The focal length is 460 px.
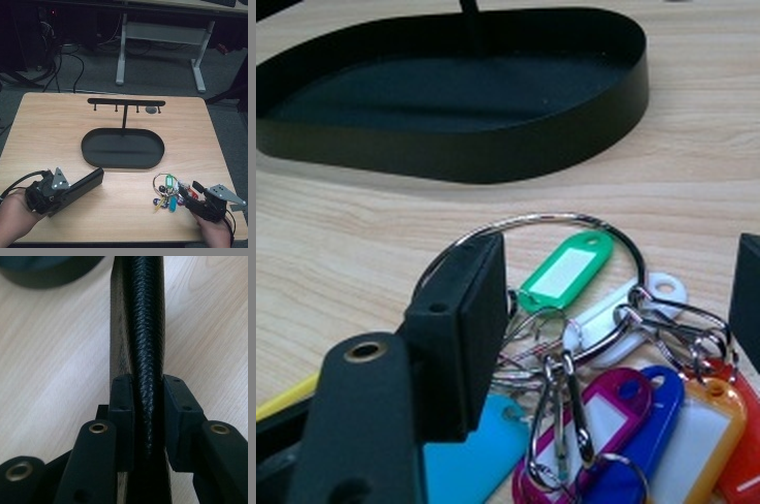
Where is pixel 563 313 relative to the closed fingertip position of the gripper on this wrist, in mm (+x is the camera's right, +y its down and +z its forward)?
(-8, 15, 46)

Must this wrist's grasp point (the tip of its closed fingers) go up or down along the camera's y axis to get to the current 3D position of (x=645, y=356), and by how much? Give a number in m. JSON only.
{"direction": "down", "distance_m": 0.026}

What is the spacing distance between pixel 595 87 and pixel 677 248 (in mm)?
150

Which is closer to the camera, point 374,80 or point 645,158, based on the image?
point 645,158

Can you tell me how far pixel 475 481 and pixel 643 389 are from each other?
0.052 m

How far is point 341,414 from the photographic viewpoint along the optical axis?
6.0cm

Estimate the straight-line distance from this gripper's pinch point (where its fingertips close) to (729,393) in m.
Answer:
0.044

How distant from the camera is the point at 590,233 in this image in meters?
0.181

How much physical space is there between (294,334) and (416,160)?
10.1 centimetres

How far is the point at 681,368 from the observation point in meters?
0.124

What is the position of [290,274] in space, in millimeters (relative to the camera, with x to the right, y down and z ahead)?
(-96, 10, 222)

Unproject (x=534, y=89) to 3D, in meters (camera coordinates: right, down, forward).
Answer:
(0.018, -0.105, 0.296)

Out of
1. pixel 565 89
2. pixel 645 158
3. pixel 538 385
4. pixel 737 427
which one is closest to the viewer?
pixel 737 427

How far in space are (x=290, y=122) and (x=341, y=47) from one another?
0.518 ft

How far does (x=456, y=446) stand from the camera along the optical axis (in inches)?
5.25

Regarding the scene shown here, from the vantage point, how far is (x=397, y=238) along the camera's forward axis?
0.724 feet

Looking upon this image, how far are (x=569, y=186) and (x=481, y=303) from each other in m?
0.142

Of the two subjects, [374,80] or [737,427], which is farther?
[374,80]

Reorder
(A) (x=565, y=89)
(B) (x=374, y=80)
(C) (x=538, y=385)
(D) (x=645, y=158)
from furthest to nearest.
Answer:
(B) (x=374, y=80) → (A) (x=565, y=89) → (D) (x=645, y=158) → (C) (x=538, y=385)

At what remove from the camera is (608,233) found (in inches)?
7.13

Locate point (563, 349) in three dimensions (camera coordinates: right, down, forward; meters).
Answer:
(0.017, 0.030, 0.138)

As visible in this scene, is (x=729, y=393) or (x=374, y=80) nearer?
(x=729, y=393)

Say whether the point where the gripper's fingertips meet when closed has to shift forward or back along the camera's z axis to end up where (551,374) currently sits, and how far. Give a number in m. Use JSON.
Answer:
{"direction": "forward", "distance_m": 0.022}

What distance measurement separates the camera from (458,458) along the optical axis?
0.429 ft

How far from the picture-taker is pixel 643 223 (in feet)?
0.601

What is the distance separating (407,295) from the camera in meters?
0.191

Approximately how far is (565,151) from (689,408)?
0.139m
